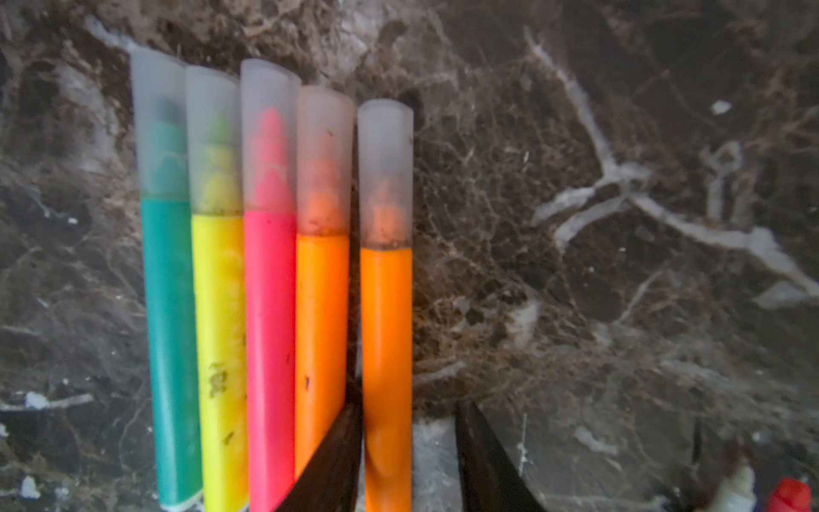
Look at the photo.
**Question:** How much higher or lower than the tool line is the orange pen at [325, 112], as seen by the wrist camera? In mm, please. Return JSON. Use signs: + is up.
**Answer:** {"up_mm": 85}

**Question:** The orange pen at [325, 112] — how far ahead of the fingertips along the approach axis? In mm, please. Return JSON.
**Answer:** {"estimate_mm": 20}

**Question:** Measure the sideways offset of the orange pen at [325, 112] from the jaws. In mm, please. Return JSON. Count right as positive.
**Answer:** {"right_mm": -22}

